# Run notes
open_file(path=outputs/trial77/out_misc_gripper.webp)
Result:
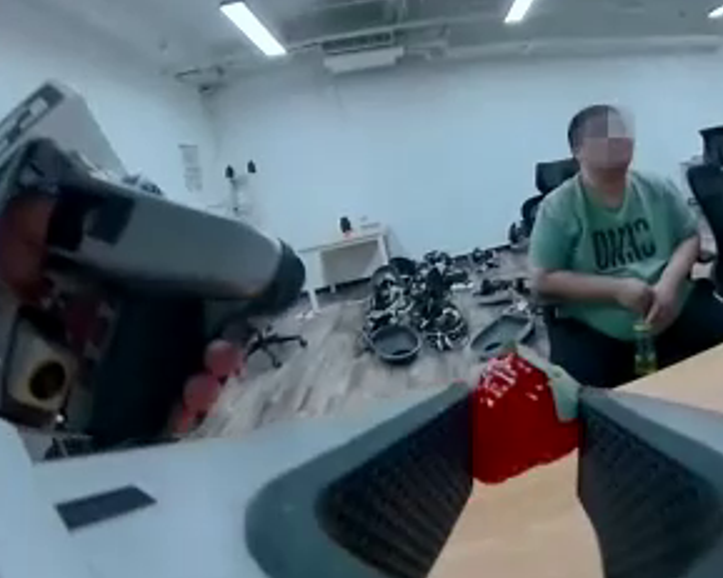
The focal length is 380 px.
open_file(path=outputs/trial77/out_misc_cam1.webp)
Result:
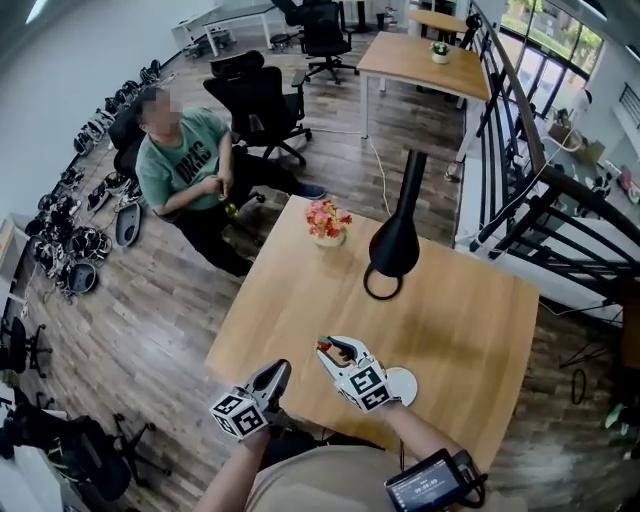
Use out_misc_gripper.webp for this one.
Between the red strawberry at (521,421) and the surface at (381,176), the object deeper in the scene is the surface at (381,176).
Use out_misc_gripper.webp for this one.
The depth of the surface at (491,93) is 4.59 meters.
